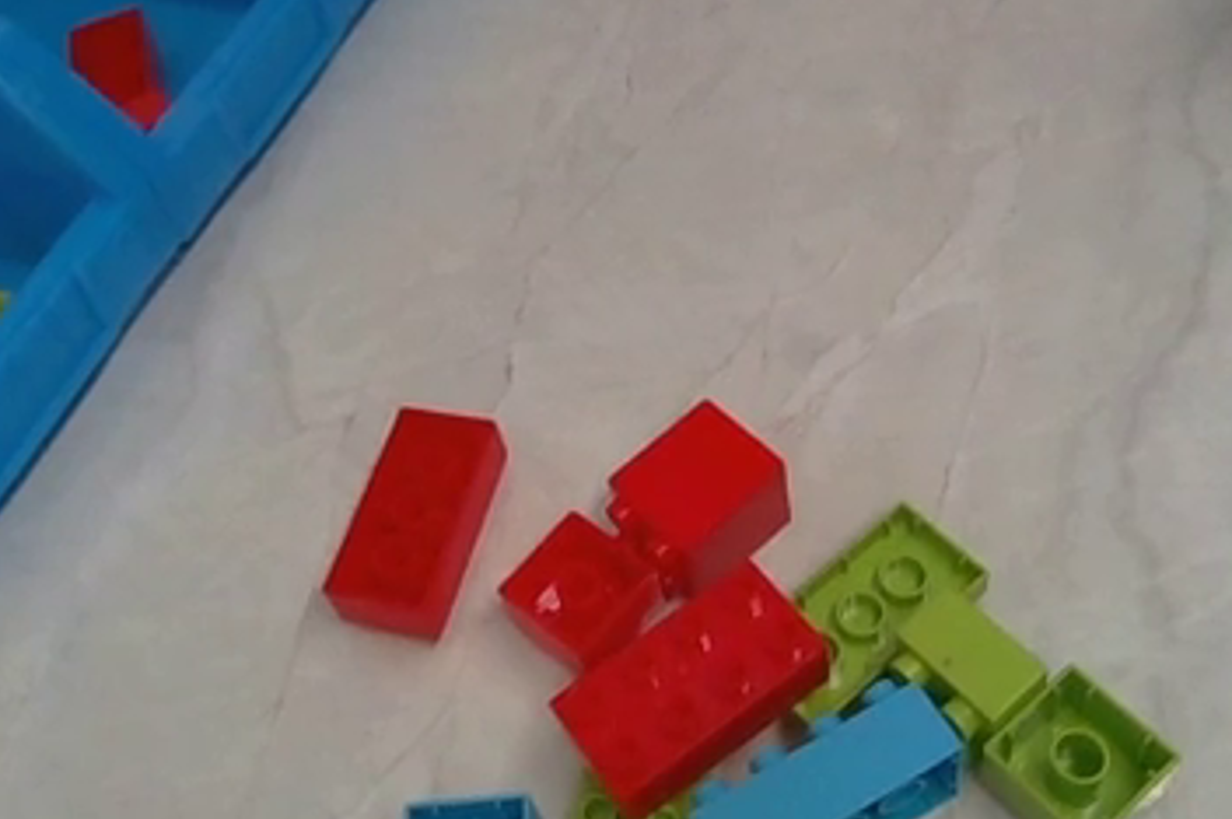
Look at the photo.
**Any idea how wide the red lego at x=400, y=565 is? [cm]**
About 3.5 cm

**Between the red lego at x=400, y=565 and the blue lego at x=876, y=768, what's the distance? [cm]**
About 14.2 cm

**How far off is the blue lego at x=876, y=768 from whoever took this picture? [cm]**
About 31.5 cm

